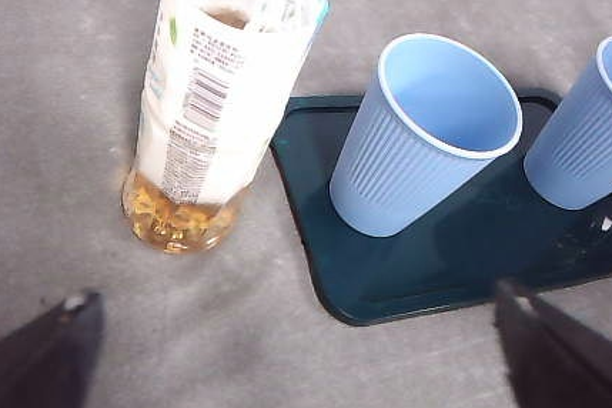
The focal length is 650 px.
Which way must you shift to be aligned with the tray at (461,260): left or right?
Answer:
right
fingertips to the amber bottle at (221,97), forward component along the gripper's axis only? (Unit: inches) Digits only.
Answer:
5.5
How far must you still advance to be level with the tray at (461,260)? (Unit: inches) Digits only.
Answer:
9.9
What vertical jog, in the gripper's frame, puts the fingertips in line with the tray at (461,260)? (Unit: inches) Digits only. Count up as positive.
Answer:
-5.4
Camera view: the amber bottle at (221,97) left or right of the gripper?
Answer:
left
